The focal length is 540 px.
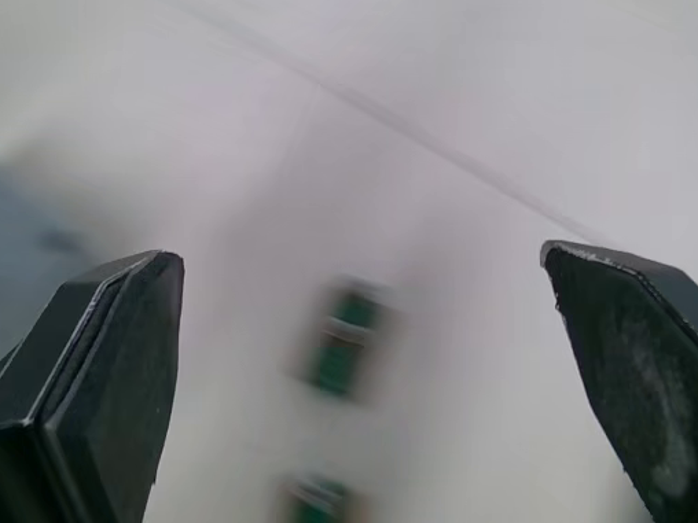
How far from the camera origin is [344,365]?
208mm

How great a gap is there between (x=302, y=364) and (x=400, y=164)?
10.6 centimetres

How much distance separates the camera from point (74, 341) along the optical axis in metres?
0.063

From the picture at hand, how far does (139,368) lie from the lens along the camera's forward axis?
7.3 centimetres

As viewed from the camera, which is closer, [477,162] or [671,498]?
[671,498]

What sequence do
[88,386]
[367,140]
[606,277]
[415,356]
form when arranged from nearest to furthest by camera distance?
[88,386] → [606,277] → [415,356] → [367,140]

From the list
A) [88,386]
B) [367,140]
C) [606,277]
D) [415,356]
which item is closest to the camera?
[88,386]

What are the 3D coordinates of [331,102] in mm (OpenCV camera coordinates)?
(-9, -81, 269)

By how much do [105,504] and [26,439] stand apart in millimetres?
14

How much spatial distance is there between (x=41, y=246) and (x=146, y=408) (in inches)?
4.93

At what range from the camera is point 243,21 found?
0.292m

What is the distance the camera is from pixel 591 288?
8.7cm

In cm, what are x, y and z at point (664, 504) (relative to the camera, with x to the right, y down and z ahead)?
(4.1, 3.1, 7.2)

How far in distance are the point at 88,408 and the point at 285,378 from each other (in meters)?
0.154

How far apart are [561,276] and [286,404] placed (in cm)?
13.6

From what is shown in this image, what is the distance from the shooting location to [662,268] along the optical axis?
3.02 inches

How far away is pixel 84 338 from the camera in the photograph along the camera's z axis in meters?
0.064

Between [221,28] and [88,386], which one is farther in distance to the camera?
[221,28]

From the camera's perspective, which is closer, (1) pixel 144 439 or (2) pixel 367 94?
(1) pixel 144 439

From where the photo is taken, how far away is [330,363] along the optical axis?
0.210m

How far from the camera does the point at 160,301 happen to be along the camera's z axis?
0.083 metres

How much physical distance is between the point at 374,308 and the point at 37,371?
0.551 feet

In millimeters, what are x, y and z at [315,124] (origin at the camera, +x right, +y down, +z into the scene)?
(-17, -68, 264)
